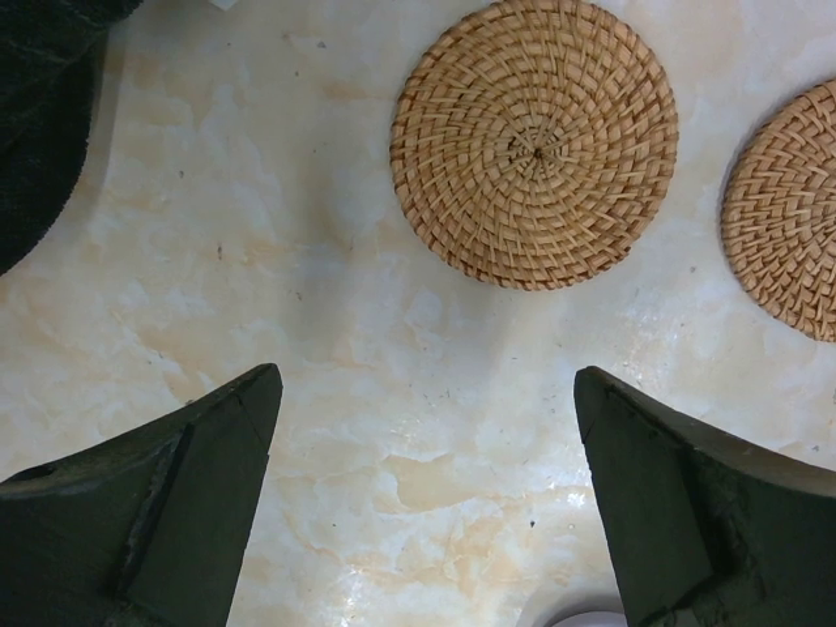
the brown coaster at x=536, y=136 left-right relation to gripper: right
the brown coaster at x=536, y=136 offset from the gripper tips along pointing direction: 9.3 cm
